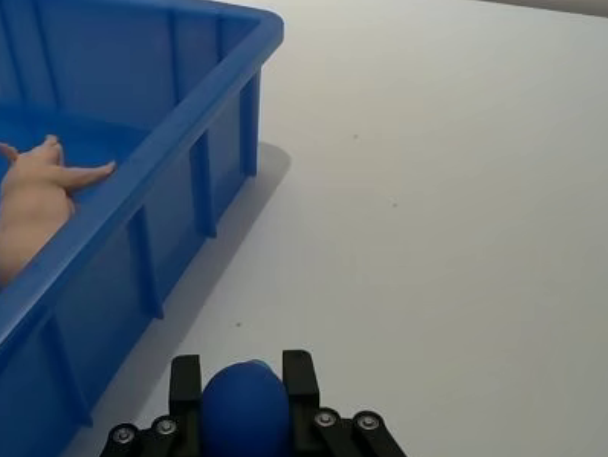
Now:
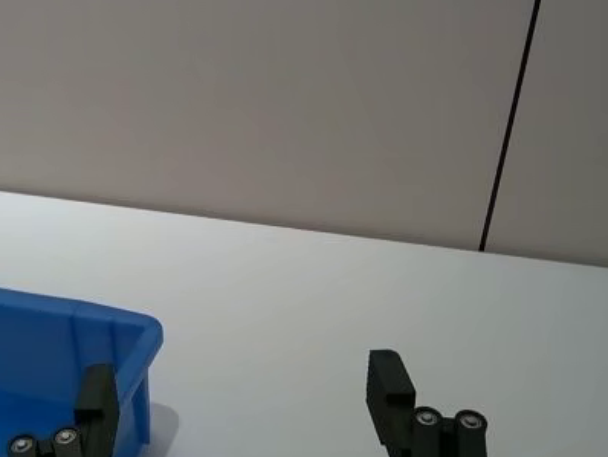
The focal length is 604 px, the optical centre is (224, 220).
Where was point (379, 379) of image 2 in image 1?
on the gripper
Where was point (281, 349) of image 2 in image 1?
[415, 104]
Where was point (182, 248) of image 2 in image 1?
[296, 5]
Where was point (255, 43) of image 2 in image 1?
out of view
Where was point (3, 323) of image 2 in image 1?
[90, 23]
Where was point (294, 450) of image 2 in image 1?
[430, 199]
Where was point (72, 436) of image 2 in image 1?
on the gripper
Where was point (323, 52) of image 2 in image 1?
out of view
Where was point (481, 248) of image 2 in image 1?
out of view
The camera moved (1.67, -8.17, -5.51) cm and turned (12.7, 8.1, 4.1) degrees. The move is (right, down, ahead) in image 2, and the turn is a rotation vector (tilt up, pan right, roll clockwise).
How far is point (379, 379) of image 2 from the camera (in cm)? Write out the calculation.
In image 1: it moves with the camera, so can't triangulate
Depth ≈ 15.4 cm
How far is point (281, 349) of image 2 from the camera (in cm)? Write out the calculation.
In image 1: (415, 104)
Lens distortion: small
With the camera's turn undone = (415, 104) rotated by (-12.7, -8.1, -4.1) degrees = (318, 231)
Disparity in y = 231 − 349 = -118 px
Pixels from centre = 231 − 220 = 11 px
Depth = (focal length × move down − pixels from centre × move ahead) / disparity = (604 × (-8.17) − 11 × (-5.51)) / (-118) = (-4934.68 − (-60.61)) / (-118) = -4874.07 / (-118) = 41.3 cm
